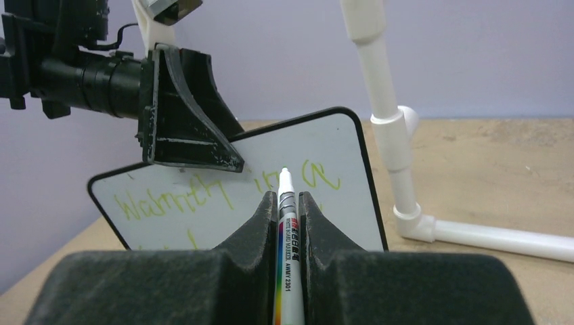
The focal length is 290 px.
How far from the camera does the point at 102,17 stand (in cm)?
26.4

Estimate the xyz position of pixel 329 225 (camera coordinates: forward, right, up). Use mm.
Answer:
(106, 14, -21)

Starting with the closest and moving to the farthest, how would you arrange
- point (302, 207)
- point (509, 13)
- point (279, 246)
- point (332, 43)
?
point (279, 246)
point (302, 207)
point (509, 13)
point (332, 43)

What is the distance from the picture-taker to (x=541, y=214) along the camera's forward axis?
0.362m

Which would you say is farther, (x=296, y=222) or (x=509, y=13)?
(x=509, y=13)

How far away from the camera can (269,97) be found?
0.866m

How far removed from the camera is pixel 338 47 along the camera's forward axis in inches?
26.28

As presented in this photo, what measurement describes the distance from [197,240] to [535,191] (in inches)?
17.64

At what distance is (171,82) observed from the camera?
24.3 cm

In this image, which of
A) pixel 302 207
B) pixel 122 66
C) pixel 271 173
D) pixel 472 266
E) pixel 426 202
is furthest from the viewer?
pixel 426 202

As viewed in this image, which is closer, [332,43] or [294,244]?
[294,244]

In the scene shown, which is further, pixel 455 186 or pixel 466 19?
pixel 466 19

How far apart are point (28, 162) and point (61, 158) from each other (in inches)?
2.26

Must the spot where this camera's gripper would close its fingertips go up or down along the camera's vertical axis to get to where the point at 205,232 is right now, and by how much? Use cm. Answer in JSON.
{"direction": "down", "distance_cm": 5.3}

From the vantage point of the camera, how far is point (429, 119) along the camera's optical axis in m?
0.612

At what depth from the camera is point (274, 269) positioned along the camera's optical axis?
0.100m

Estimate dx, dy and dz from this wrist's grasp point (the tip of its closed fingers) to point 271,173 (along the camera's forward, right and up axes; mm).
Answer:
(169, -20, 19)

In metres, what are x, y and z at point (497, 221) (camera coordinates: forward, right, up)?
(0.375, 0.264, -0.070)

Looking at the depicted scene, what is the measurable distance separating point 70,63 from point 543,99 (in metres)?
0.700

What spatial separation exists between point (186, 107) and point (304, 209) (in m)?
0.173

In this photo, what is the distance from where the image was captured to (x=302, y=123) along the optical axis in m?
0.297

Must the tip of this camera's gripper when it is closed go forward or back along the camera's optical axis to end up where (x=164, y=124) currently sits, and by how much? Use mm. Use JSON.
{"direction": "forward", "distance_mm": 107}

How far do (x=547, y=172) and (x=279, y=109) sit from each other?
63.7cm

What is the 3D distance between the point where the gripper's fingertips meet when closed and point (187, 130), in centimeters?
15.5

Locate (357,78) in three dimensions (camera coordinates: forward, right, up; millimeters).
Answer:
(687, 151, 207)

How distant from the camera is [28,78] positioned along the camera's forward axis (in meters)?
0.252

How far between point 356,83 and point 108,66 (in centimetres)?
55.1
